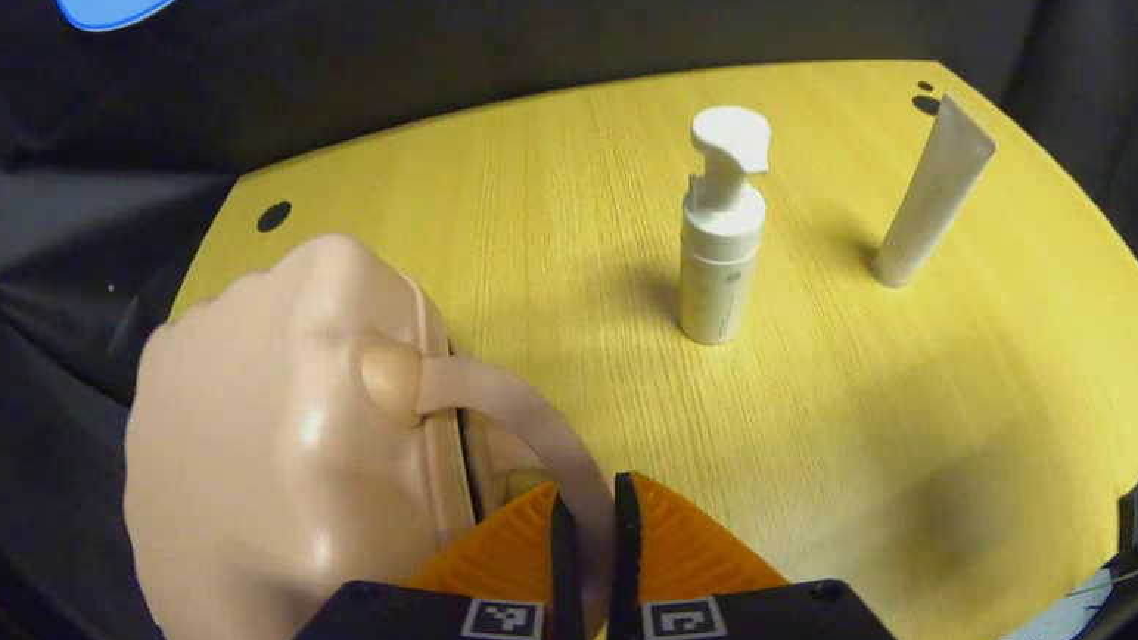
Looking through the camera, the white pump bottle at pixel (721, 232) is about 0.235 metres away.
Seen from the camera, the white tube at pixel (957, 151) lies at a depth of 0.222 metres.
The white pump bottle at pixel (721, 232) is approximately 0.040 metres in width.
